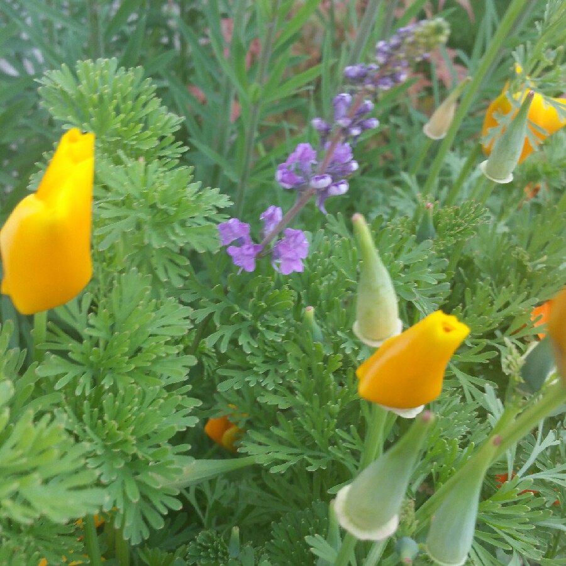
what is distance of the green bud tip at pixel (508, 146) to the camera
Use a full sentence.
The distance between the camera and the green bud tip at pixel (508, 146) comes out to 288 millimeters.
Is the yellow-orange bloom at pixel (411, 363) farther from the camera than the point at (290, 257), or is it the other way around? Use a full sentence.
Out of the yellow-orange bloom at pixel (411, 363) and the point at (290, 257), the one further from the camera is the point at (290, 257).
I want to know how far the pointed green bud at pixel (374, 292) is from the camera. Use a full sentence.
The range from the camera to the pointed green bud at pixel (374, 292) is 212 millimeters.
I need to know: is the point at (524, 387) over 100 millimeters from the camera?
yep
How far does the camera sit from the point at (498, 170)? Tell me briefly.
The depth of the point at (498, 170) is 295 millimeters.
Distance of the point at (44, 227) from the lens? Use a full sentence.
From the viewpoint of this photo, the point at (44, 227) is 203 millimeters away.
